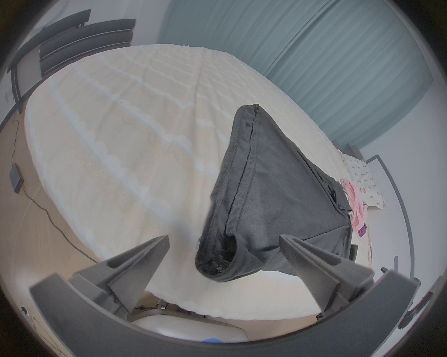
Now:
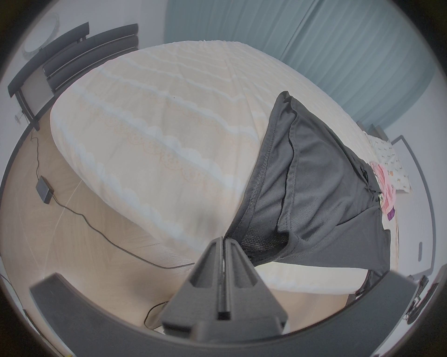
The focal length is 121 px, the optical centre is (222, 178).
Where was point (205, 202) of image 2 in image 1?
[114, 213]
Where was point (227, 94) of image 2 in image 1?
[179, 100]
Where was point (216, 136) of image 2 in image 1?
[144, 144]
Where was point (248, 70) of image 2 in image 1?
[218, 79]
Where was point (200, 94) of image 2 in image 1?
[148, 100]
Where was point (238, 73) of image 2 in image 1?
[205, 81]
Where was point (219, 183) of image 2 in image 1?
[132, 195]
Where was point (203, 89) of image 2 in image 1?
[155, 94]
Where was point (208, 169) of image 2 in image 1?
[124, 179]
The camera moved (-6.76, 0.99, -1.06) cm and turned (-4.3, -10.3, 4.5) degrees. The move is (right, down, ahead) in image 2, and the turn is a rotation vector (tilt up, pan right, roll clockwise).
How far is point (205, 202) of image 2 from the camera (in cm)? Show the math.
Match in image 1: (114, 213)
Lens distortion: too large to triangulate
Depth by eye ~ 12.1 cm
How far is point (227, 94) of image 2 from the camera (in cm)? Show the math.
Match in image 1: (179, 100)
Lens distortion: too large to triangulate
Depth by eye ~ 21.0 cm
